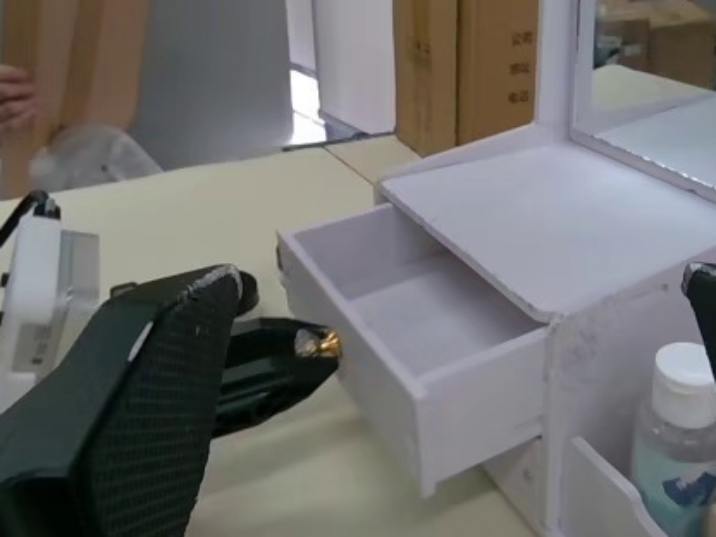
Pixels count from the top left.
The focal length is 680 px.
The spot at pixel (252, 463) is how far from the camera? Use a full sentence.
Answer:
Along the camera's viewing axis, the spot at pixel (252, 463) is 348mm out.
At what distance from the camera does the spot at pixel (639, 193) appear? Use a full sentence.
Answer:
The image puts the spot at pixel (639, 193) at a depth of 318mm.
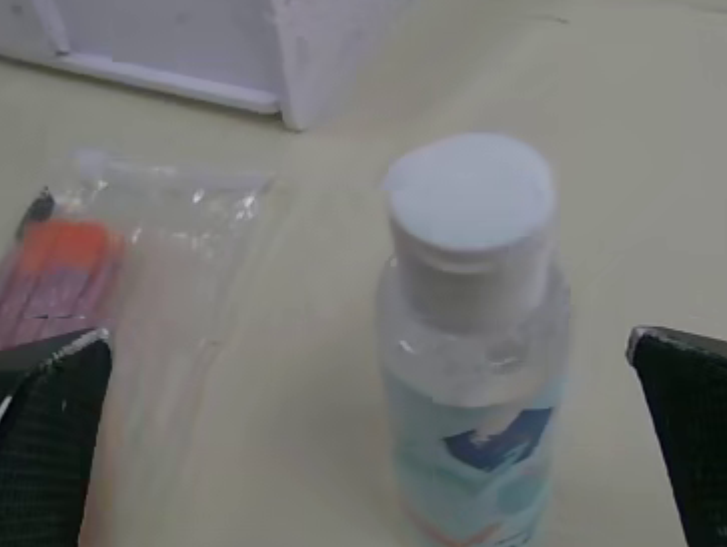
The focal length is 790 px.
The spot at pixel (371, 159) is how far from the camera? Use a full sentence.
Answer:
Along the camera's viewing axis, the spot at pixel (371, 159) is 271mm out.
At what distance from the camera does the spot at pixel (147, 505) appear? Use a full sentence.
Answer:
The image puts the spot at pixel (147, 505) at a depth of 193mm.
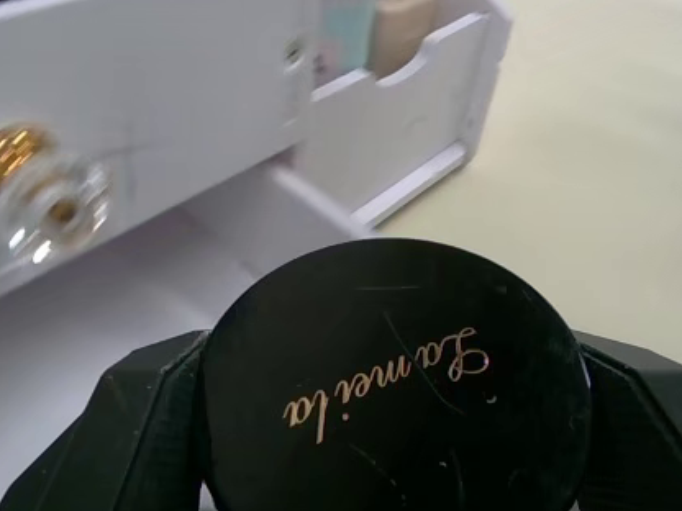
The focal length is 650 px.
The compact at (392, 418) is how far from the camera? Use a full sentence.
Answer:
Along the camera's viewing axis, the compact at (392, 418) is 75mm out.
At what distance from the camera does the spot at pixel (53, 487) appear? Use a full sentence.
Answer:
The image puts the spot at pixel (53, 487) at a depth of 60mm.
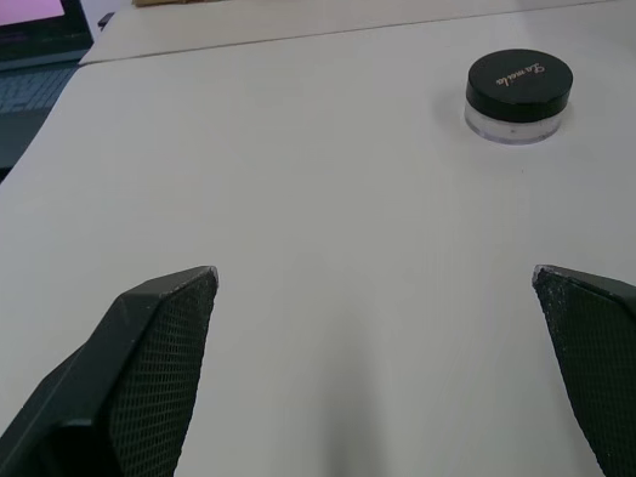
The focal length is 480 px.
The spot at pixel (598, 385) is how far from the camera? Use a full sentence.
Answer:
Along the camera's viewing axis, the spot at pixel (598, 385) is 77mm out.
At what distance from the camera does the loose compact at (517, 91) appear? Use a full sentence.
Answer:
The image puts the loose compact at (517, 91) at a depth of 234mm.
